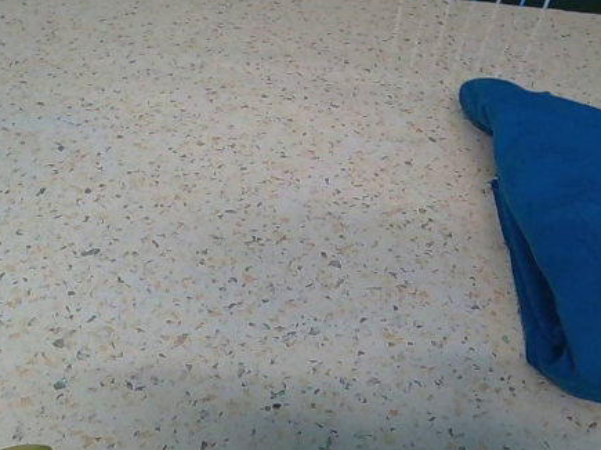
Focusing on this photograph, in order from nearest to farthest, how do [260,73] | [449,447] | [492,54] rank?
[449,447]
[260,73]
[492,54]

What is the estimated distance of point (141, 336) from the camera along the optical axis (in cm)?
19.8

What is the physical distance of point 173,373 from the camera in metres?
0.19

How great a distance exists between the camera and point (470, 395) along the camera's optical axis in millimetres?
187

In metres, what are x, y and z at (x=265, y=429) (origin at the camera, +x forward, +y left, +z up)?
(0.175, 0.011, -0.068)

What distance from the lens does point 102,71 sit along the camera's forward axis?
32.2 cm

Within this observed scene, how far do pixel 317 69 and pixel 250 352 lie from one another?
201mm

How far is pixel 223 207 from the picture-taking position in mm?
248

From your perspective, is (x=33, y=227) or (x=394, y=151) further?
(x=394, y=151)

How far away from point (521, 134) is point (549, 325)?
0.310 feet

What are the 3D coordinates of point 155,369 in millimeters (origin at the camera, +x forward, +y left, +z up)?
(189, 51, -51)

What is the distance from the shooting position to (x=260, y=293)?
0.704 ft

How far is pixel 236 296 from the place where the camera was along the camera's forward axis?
0.21 meters

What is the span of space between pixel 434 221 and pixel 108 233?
0.14 m

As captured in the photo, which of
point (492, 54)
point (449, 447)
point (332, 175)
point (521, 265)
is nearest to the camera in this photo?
point (449, 447)

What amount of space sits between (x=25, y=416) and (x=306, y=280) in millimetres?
111

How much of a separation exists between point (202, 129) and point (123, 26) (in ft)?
0.40

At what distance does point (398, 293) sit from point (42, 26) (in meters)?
0.29

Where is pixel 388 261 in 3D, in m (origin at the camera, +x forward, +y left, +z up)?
(0.230, -0.038, -0.016)

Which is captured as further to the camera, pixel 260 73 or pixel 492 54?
pixel 492 54

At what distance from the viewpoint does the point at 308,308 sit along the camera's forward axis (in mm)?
211

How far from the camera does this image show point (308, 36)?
365 millimetres

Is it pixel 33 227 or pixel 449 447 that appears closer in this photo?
pixel 449 447
